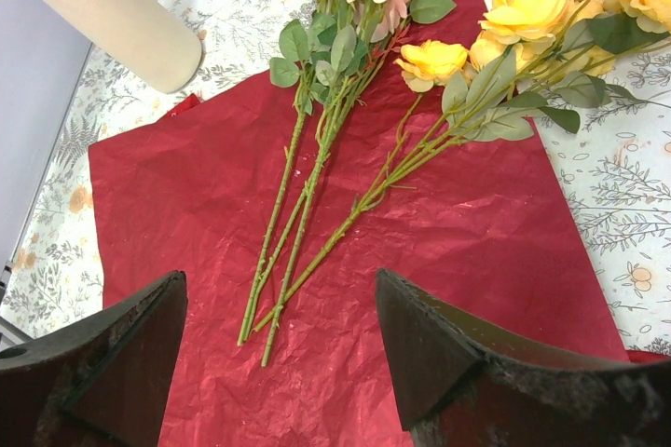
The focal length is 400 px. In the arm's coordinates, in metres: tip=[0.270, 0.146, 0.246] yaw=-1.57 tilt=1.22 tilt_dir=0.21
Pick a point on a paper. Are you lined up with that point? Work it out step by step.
Paper: at (474, 233)
Going straight down, the gripper lands at: (420, 318)
Offset right in the picture ≈ 0.052 m
Offset up in the picture ≈ 0.068 m
Picture right, in the arm's axes = (cos(yaw), sin(yaw)) = (cos(-1.57), sin(-1.57)) = (0.001, -1.000)
Picture up, in the arm's axes = (-sin(yaw), cos(yaw)) = (1.000, 0.001)
Move = offset right × picture right + offset up × picture up = 0.052 × (0.001, -1.000) + 0.068 × (1.000, 0.001) = (0.068, -0.052) m
Target = tip + move = (0.270, 0.146) + (0.068, -0.052) = (0.338, 0.094) m
Length of the move = √(0.068² + (-0.052)²) = 0.086 m
Lined up (within 0.02 m)? 0.086 ≥ 0.02, so no
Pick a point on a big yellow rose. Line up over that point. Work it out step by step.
Big yellow rose: at (431, 62)
Going straight down, the gripper lands at: (420, 318)
Offset right in the picture ≈ 0.039 m
Offset up in the picture ≈ 0.220 m
Picture right, in the arm's axes = (cos(yaw), sin(yaw)) = (cos(-1.57), sin(-1.57)) = (0.001, -1.000)
Picture up, in the arm's axes = (-sin(yaw), cos(yaw)) = (1.000, 0.001)
Move = offset right × picture right + offset up × picture up = 0.039 × (0.001, -1.000) + 0.220 × (1.000, 0.001) = (0.220, -0.039) m
Target = tip + move = (0.270, 0.146) + (0.220, -0.039) = (0.490, 0.107) m
Length of the move = √(0.220² + (-0.039)²) = 0.223 m
Lined up before moving (within 0.02 m)? 0.223 ≥ 0.02, so no
